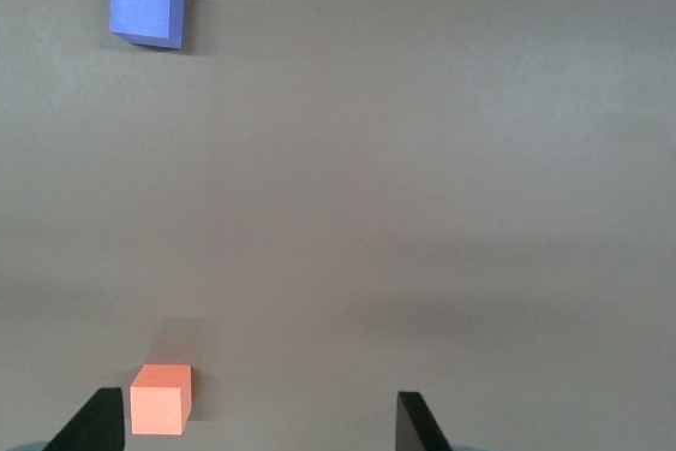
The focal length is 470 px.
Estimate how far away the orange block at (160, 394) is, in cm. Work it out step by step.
True size ≈ 8.2 cm
Endpoints: (160, 365), (160, 433)
Apparent size = 433 - 365 = 68 px
Depth = focal length * true size / apparent size = 470 * 8.2 / 68 = 56.7 cm
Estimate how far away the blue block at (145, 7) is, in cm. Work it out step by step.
True size ≈ 7.2 cm
Endpoints: (111, 6), (183, 10)
Apparent size = sqrt((183 - 111)^2 + (10 - 6)^2) = 72 px
Depth = focal length * true size / apparent size = 470 * 7.2 / 72 = 47.0 cm
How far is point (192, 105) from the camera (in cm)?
53.9
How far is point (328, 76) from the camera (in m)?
0.535
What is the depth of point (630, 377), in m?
0.621
